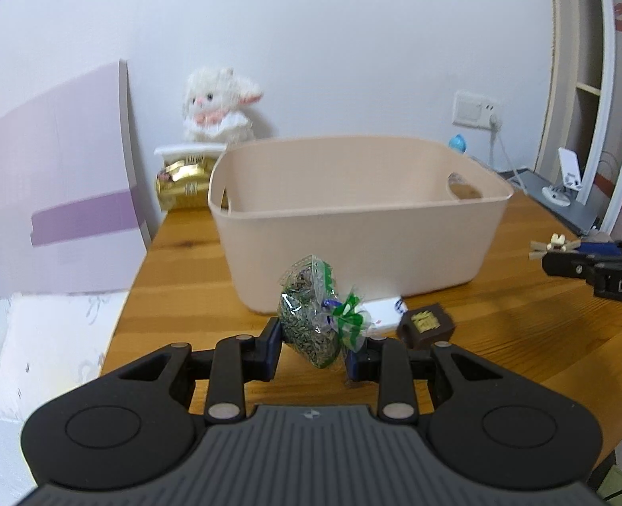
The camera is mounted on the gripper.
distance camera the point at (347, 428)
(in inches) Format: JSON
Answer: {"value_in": 2.1}
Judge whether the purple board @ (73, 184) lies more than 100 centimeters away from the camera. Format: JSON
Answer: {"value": false}
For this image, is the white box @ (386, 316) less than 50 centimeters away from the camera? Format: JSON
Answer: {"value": true}
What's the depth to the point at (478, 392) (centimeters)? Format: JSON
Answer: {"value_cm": 6.1}
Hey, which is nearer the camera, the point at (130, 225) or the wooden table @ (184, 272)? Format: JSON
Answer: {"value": "wooden table @ (184, 272)"}
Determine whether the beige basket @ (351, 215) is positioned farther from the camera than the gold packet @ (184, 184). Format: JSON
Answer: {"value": false}
